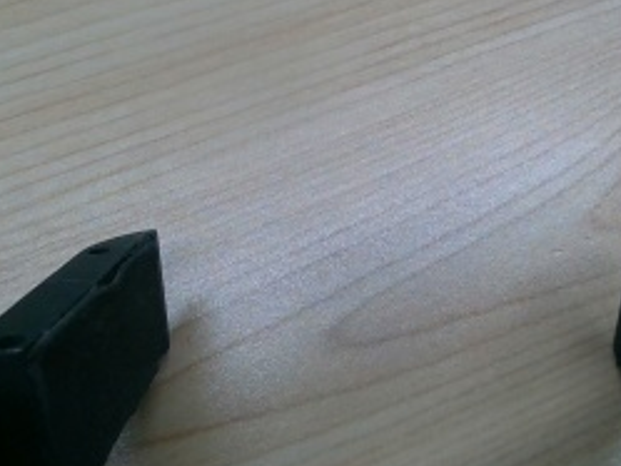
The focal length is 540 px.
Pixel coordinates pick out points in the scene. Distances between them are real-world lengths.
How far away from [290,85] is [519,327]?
0.248 ft

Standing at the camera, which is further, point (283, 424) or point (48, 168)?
point (48, 168)

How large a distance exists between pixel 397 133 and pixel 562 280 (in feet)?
0.156

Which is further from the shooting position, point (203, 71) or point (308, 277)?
point (203, 71)

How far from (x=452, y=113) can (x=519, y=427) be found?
70 millimetres

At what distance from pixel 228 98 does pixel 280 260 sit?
4.4 centimetres

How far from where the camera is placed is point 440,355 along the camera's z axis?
0.328ft

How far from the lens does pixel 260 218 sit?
0.375 feet

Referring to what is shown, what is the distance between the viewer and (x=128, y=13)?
5.63 inches

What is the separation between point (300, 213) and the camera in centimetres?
11.5

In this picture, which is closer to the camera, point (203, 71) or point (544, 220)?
point (544, 220)

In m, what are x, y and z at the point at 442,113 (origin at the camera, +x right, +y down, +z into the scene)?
(0.031, -0.028, 0.125)

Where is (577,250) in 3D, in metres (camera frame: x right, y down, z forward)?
(0.055, 0.004, 0.108)

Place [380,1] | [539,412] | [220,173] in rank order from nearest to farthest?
[539,412] < [220,173] < [380,1]

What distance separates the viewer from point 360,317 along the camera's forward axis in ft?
0.341

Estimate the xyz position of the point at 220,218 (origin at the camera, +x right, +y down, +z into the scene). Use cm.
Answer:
(-1.9, -0.3, 11.5)

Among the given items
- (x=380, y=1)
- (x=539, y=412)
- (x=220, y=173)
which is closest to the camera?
(x=539, y=412)

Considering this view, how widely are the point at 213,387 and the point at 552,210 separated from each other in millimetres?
78

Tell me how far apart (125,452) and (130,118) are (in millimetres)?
73

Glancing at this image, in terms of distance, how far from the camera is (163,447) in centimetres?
9.6

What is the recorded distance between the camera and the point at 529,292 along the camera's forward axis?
104 millimetres

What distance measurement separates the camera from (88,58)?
0.136 metres

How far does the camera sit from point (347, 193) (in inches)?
4.58
